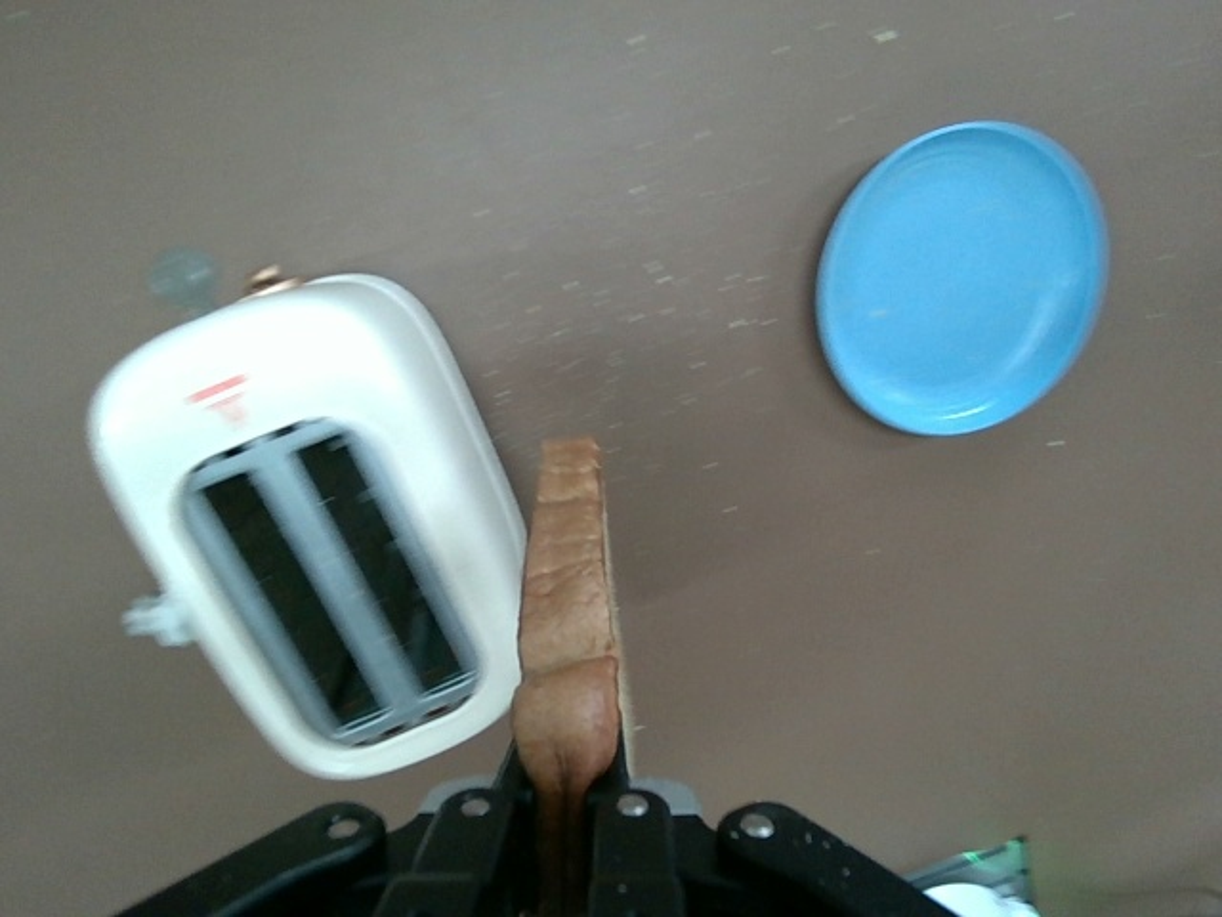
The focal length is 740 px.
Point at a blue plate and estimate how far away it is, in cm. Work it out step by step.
Location: (965, 256)
Edge pixels: (961, 125), (961, 432)
Span in pixels = 432 - 125 = 307 px
Actual span ≈ 19.7 cm
Distance from the camera = focal length · actual span / span in pixels = 740 · 19.7 / 307 = 47.5 cm
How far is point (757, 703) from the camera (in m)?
0.568
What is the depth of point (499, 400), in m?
0.470
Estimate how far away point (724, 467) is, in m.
0.510
